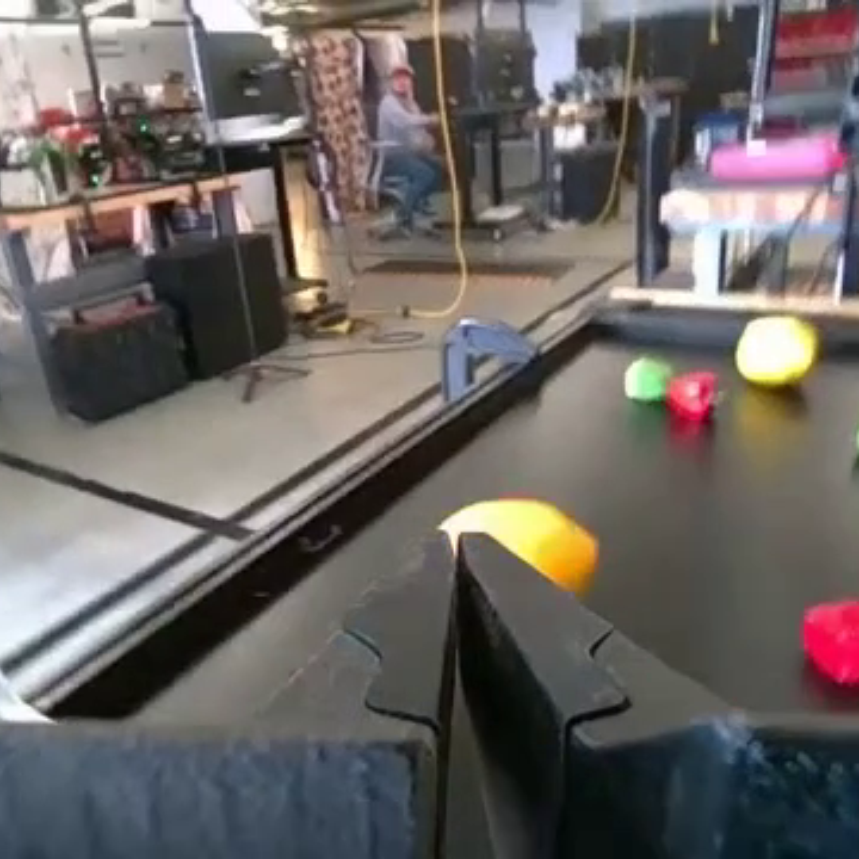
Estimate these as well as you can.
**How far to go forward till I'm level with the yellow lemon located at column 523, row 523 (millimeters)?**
222

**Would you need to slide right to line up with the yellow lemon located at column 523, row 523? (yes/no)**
Yes

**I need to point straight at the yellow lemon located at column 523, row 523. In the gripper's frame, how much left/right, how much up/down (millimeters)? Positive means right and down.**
(50, 103)

